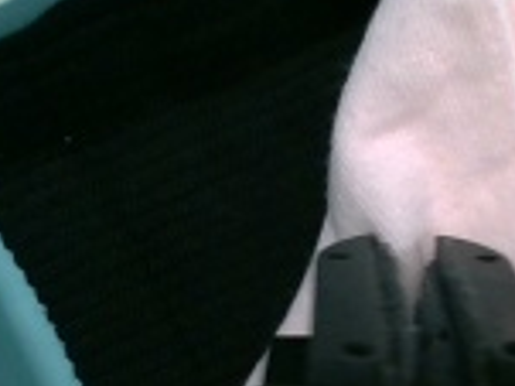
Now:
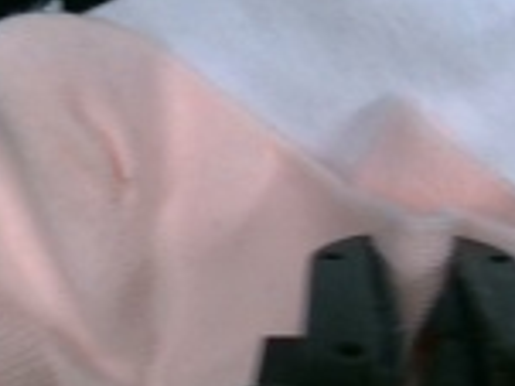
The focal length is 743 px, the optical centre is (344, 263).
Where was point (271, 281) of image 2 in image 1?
out of view
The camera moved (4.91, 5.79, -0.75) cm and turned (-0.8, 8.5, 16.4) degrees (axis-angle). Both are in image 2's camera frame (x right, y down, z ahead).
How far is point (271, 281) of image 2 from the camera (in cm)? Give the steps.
In image 1: out of view, so can't triangulate
Estimated depth ≈ 10.6 cm
